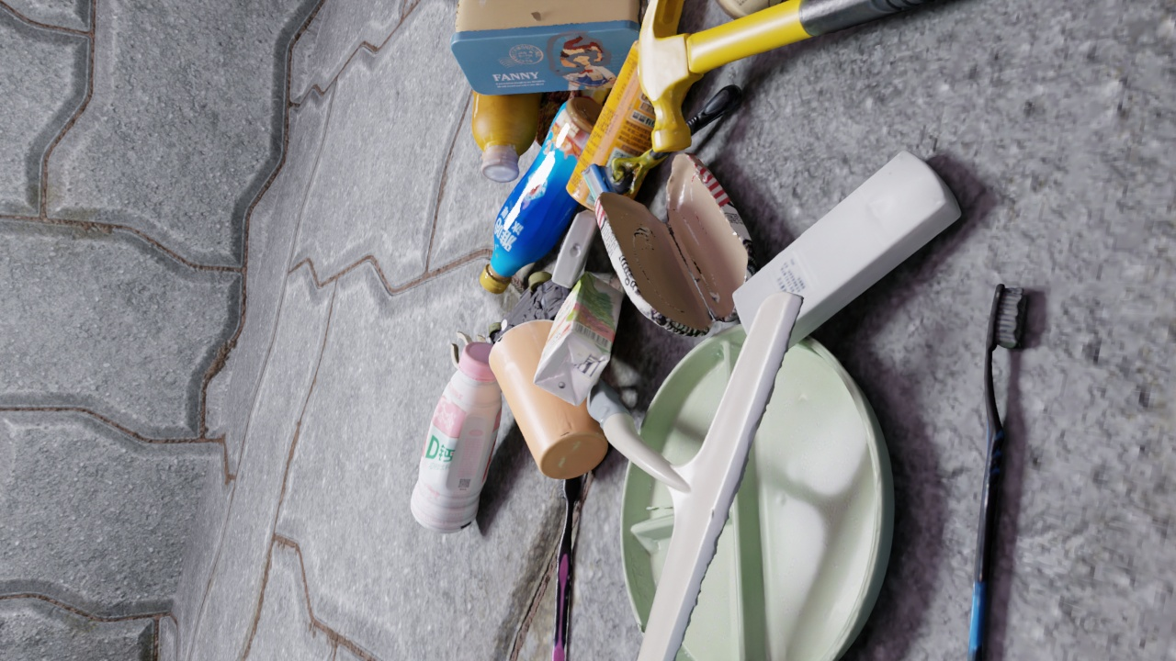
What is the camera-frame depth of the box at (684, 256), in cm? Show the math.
Edge pixels: (668, 181), (738, 321)
Real span across the view ≈ 11.1 cm
Span in pixels = √((738 - 668)² + (321 - 181)²) = 157 px
Focal length ≈ 840 px
Distance = focal length · real span / span in pixels = 840 · 11.1 / 157 = 59.4 cm
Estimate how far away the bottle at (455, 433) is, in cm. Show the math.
Edge pixels: (487, 342), (436, 531)
Real span across the view ≈ 18.8 cm
Span in pixels = √((487 - 436)² + (531 - 342)²) = 196 px
Distance = focal length · real span / span in pixels = 840 · 18.8 / 196 = 80.6 cm
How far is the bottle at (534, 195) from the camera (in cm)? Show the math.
Edge pixels: (600, 103), (489, 292)
Real span across the view ≈ 21.1 cm
Span in pixels = √((600 - 489)² + (292 - 103)²) = 219 px
Distance = focal length · real span / span in pixels = 840 · 21.1 / 219 = 80.9 cm
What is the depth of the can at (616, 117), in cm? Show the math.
Edge pixels: (639, 43), (568, 193)
Real span across the view ≈ 13.9 cm
Span in pixels = √((639 - 568)² + (193 - 43)²) = 166 px
Distance = focal length · real span / span in pixels = 840 · 13.9 / 166 = 70.3 cm
